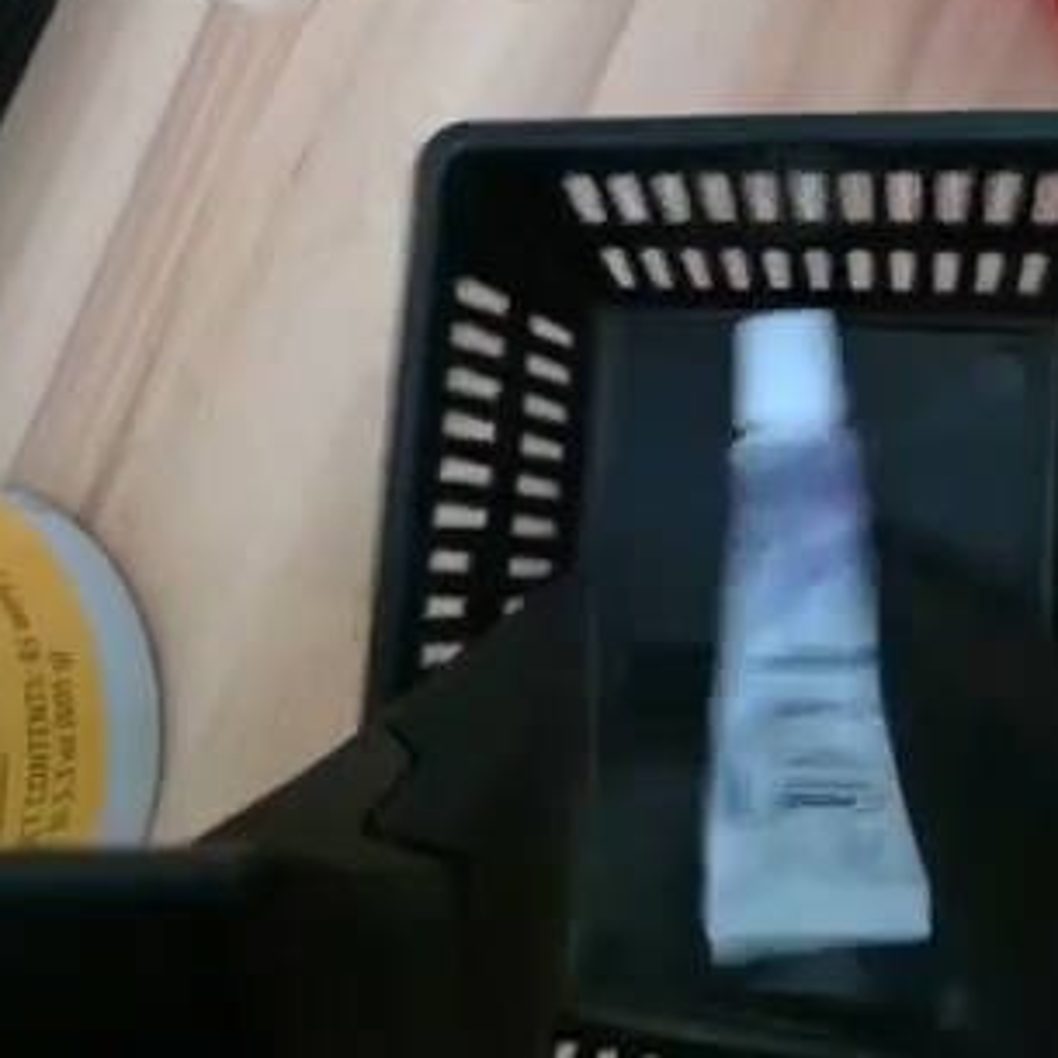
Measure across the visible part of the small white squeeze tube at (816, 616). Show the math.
Actual size ≈ 10.4 cm
Endpoints: (816, 313), (816, 955)
Apparent size = 955 - 313 = 642 px
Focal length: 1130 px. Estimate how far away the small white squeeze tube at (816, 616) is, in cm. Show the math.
Depth = focal length * actual size / apparent size = 1130 * 10.4 / 642 = 18.3 cm
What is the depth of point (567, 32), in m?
0.223
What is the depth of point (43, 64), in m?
0.251
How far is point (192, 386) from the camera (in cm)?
23.2
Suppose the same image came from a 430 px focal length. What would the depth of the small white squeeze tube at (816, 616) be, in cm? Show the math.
Depth = focal length * actual size / apparent size = 430 * 10.4 / 642 = 7.0 cm
